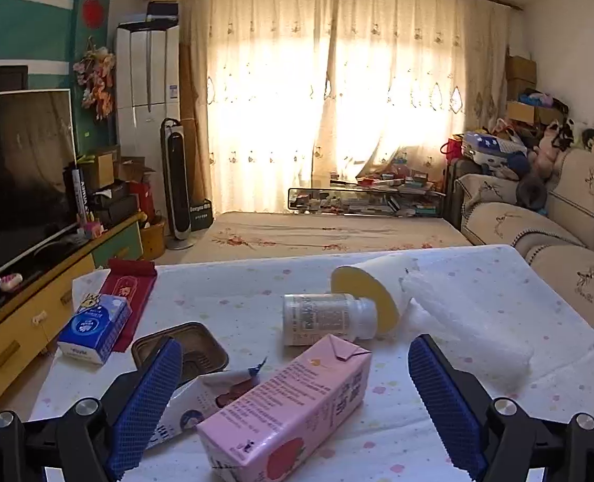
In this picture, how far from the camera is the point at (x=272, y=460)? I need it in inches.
5.4in, roughly.
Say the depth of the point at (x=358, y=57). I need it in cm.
Roughly 237.8cm from the viewpoint.
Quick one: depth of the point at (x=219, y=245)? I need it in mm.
Roughly 1898mm from the viewpoint.
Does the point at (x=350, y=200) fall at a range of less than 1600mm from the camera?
no
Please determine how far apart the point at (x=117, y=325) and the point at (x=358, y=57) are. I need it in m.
~2.755m
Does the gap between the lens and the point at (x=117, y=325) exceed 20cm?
yes
